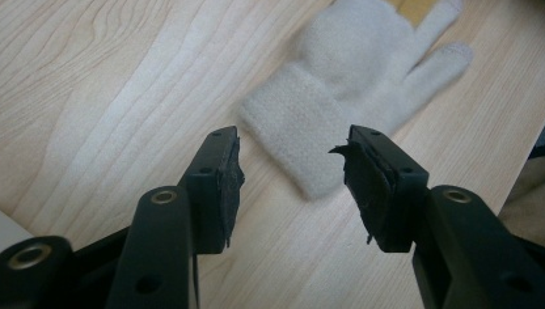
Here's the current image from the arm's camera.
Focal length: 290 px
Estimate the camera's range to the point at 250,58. About 18.7 cm from the camera.
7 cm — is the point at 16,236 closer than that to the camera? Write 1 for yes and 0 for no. 0
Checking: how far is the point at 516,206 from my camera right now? It's 21.8 cm away.
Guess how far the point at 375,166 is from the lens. Around 8.5 cm.
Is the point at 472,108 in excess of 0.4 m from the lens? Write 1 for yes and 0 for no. 0
